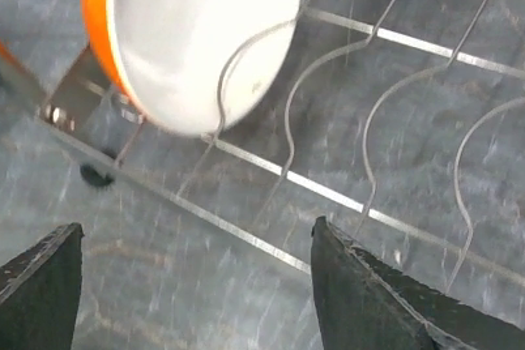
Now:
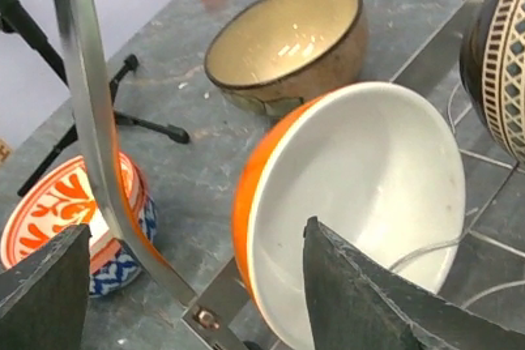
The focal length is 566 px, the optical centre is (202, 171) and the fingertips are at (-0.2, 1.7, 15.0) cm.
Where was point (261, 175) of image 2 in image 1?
out of view
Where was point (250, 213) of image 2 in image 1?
[106, 3]
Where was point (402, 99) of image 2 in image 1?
out of view
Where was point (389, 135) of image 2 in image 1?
out of view
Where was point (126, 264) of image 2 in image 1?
out of view
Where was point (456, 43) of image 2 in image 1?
out of view
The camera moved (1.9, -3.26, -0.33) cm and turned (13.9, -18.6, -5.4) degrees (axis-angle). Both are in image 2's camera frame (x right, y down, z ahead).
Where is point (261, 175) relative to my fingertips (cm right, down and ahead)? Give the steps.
Same point in image 1: out of view, so can't triangulate
Depth by eye ≈ 21.5 cm
Right of the camera = (x - centre x) * depth / focal length = (261 - 202) * 21.5 / 566 = 2.2 cm
Down from the camera = (y - centre y) * depth / focal length = (175 - 171) * 21.5 / 566 = 0.2 cm
From the fingertips = (right, down, depth) - fingertips = (2.2, 0.2, 21.5) - (-0.2, 1.7, 15.0) = (2.4, -1.5, 6.5) cm
Between the fingers? no
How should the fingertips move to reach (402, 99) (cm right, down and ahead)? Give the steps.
Same point in image 1: out of view, so can't triangulate
Depth by eye ≈ 23.4 cm
Right of the camera = (x - centre x) * depth / focal length = (402 - 202) * 23.4 / 566 = 8.3 cm
Down from the camera = (y - centre y) * depth / focal length = (99 - 171) * 23.4 / 566 = -3.0 cm
From the fingertips = (right, down, depth) - fingertips = (8.3, -3.0, 23.4) - (-0.2, 1.7, 15.0) = (8.5, -4.7, 8.4) cm
Between the fingers? no
